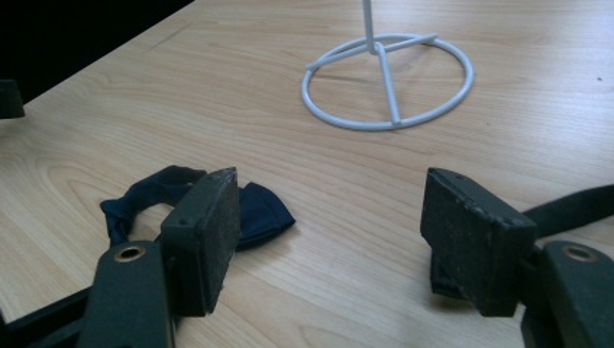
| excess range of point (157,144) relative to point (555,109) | 6.7 centimetres |
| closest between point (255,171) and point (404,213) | Point (404,213) |
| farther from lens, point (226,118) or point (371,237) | Point (226,118) |
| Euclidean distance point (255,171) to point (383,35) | 19.0 centimetres |
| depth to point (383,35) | 30.2 centimetres |
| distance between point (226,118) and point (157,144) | 6.3 centimetres |
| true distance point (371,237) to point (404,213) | 2.3 centimetres |
